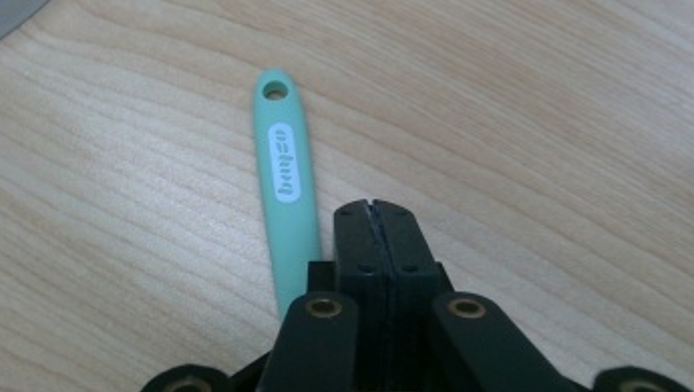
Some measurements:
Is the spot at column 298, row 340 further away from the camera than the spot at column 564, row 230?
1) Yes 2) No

2

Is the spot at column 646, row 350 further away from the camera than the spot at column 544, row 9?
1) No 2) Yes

1

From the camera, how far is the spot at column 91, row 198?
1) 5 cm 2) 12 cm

2

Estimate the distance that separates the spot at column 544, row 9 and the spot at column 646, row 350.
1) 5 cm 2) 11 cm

2

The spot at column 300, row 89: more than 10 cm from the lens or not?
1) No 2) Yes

2

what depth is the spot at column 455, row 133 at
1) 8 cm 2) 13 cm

2

